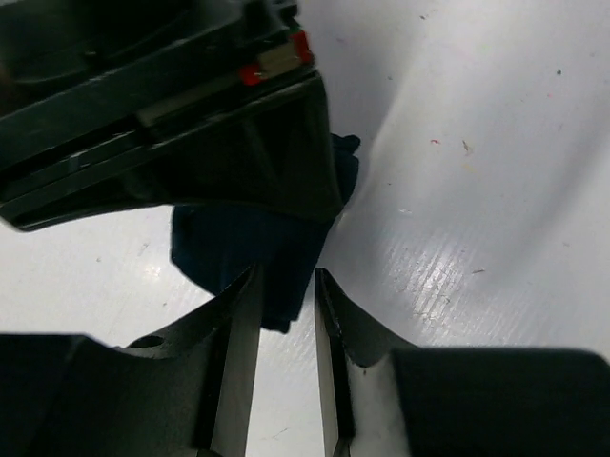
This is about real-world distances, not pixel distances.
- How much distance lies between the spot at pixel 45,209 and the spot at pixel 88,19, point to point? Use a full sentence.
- Taking depth into account, the spot at pixel 45,209 and the spot at pixel 88,19 are 5.6 centimeters apart.
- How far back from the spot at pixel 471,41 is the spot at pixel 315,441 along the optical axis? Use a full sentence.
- How much farther the spot at pixel 315,441 is than the spot at pixel 471,41 from the camera: 4.1 centimeters.
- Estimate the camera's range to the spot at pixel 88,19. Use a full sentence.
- Measured from the camera, the spot at pixel 88,19 is 8.1 centimeters away.
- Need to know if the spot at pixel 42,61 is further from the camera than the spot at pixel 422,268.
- no
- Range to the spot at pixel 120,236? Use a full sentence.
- The camera sees the spot at pixel 120,236 at a depth of 21.5 centimeters.
